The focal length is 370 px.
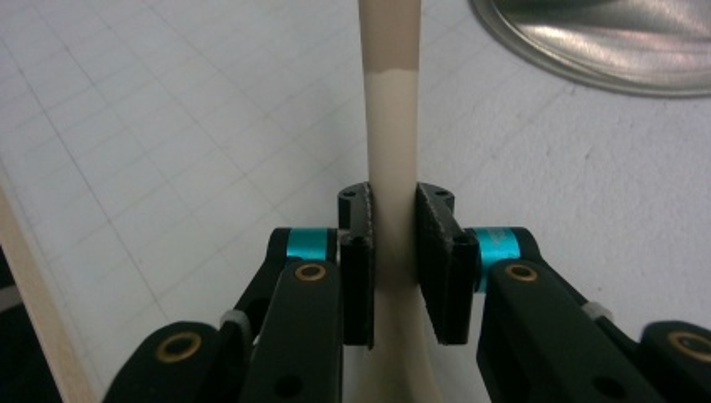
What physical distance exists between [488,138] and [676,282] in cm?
7.2

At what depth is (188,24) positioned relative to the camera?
0.19 m

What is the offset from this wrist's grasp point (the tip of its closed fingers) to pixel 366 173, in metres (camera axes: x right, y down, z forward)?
(-0.005, -0.016, 0.021)

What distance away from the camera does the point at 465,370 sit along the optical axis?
92 millimetres

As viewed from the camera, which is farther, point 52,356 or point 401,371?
point 52,356

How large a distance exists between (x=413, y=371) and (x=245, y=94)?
130 millimetres

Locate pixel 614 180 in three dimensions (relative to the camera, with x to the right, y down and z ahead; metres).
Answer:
(0.089, -0.007, 0.124)

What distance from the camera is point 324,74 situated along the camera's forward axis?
0.16 m

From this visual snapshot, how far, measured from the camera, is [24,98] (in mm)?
170

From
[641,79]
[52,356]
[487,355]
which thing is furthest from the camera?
[641,79]

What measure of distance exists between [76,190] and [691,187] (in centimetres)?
22.2

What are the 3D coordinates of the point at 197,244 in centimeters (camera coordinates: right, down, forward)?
(-5.4, 1.5, 12.5)

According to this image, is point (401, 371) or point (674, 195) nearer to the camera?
point (401, 371)

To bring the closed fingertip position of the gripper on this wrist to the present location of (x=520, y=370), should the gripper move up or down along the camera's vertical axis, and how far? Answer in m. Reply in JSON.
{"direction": "down", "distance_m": 0.020}

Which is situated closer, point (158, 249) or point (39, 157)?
point (158, 249)

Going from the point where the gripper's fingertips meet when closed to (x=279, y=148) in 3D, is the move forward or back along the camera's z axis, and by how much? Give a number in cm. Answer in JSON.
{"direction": "forward", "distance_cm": 3.0}

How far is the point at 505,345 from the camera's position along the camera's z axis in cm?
6.2

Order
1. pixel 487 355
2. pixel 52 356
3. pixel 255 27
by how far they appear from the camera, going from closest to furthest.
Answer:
pixel 487 355, pixel 52 356, pixel 255 27

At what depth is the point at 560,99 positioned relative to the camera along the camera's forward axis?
0.473 feet

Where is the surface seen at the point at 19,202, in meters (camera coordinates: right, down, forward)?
(-0.130, 0.001, 0.140)

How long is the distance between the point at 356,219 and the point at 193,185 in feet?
0.27

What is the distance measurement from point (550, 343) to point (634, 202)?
0.322ft

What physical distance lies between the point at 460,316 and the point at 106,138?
158 mm

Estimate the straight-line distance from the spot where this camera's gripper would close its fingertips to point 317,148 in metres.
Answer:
0.05

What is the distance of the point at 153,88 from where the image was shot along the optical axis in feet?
0.55

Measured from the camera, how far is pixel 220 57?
174 millimetres

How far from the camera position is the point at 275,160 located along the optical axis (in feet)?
0.46
